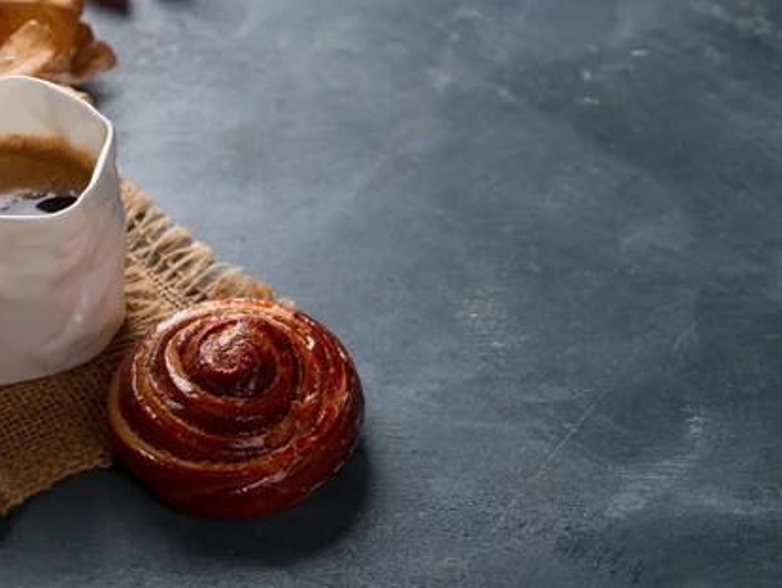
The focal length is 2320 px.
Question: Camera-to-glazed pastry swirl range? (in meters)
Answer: 0.785 m.

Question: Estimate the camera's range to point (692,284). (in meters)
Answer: 0.885 m.

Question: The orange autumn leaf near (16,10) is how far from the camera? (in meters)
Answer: 0.943 m.

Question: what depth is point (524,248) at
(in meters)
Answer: 0.899 m.

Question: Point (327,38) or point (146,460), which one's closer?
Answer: Point (146,460).

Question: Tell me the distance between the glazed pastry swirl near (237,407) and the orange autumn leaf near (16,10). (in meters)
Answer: 0.238 m.

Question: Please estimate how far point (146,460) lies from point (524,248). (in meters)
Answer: 0.191 m.

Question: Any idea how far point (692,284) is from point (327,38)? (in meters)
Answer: 0.205 m.

